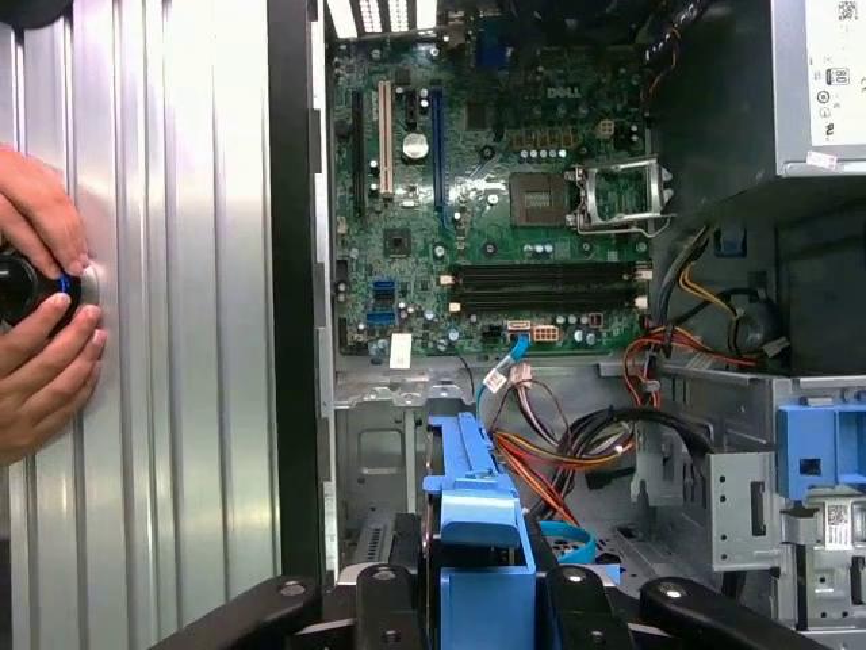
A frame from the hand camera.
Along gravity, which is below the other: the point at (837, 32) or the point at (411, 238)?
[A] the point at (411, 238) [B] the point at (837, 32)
[A]
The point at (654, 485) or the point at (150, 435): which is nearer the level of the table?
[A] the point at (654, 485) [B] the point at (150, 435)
[B]
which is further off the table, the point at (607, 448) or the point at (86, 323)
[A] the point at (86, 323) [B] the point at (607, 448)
[B]
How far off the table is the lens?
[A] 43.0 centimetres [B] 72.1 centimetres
[A]
